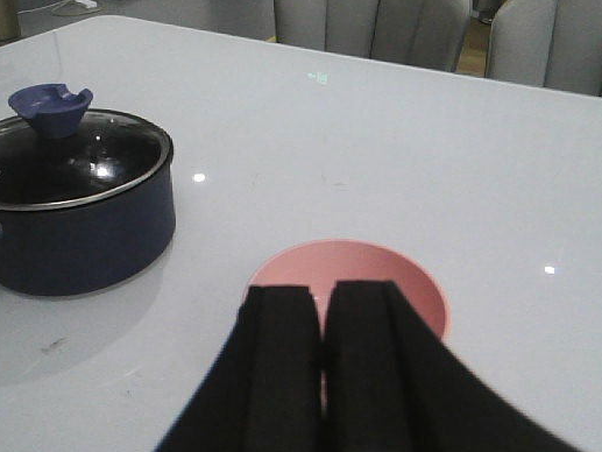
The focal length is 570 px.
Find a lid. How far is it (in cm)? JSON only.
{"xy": [2, 166], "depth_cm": 43.6}
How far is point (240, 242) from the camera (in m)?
0.520
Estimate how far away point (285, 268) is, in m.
0.417
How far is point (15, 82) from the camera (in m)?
0.842
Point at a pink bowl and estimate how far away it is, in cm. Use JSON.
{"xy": [316, 265], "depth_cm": 42.7}
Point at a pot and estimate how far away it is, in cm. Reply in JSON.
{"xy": [62, 184], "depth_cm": 42.3}
